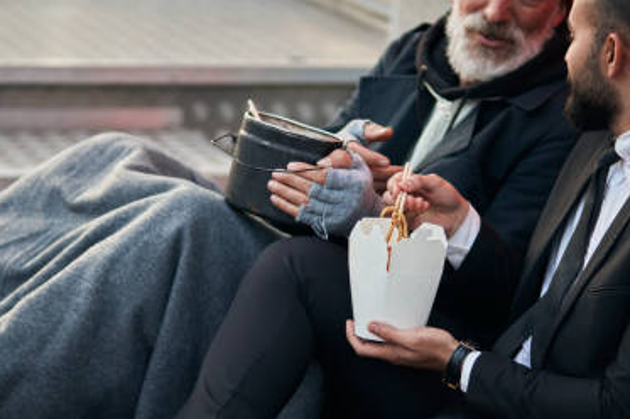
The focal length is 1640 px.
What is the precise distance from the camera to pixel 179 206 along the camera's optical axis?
3384 mm

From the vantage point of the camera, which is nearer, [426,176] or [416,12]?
[426,176]

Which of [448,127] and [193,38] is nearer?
[448,127]

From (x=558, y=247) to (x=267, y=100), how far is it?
2.84 metres

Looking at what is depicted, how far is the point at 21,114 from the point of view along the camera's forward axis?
5652 millimetres

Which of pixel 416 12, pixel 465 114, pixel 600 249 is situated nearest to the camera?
pixel 600 249

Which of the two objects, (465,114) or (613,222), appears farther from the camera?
(465,114)

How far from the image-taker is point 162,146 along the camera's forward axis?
559 centimetres

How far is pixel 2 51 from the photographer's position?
19.2ft

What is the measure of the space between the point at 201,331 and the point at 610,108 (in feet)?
3.22

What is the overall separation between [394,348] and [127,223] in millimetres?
732

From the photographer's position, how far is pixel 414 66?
12.7 ft

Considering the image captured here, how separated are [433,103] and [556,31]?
1.09 ft

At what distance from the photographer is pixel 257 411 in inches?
119

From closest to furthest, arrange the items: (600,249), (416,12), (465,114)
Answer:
1. (600,249)
2. (465,114)
3. (416,12)

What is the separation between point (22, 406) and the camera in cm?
338

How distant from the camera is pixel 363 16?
697 cm

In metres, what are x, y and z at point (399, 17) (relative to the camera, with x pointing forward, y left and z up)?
(5.67, -0.29, 0.66)

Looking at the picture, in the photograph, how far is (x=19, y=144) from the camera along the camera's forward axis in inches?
216

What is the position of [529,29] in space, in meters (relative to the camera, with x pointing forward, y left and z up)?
(3.58, -0.46, 0.39)

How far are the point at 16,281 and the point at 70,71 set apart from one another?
2119mm

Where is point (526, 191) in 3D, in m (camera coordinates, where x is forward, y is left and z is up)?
(3.45, -0.44, 0.04)

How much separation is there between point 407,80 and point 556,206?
0.74m
